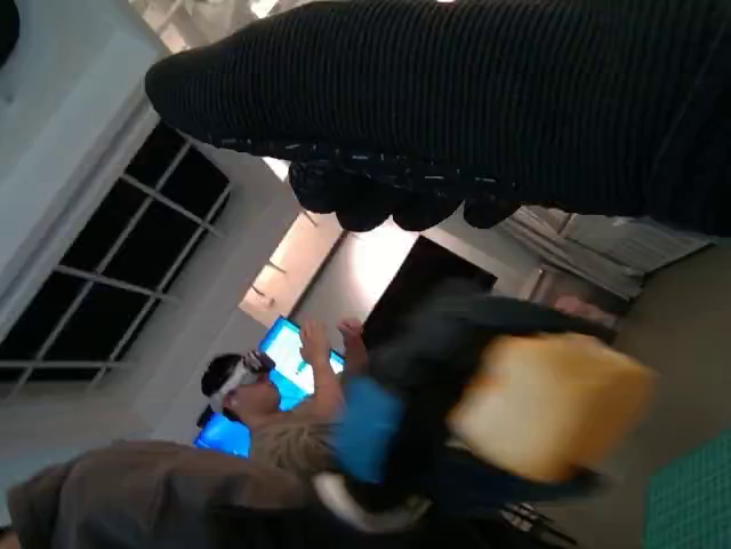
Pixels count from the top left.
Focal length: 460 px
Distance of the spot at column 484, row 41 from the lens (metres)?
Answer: 0.061
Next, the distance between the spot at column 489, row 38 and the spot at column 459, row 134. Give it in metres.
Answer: 0.013
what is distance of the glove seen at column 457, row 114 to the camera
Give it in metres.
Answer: 0.063
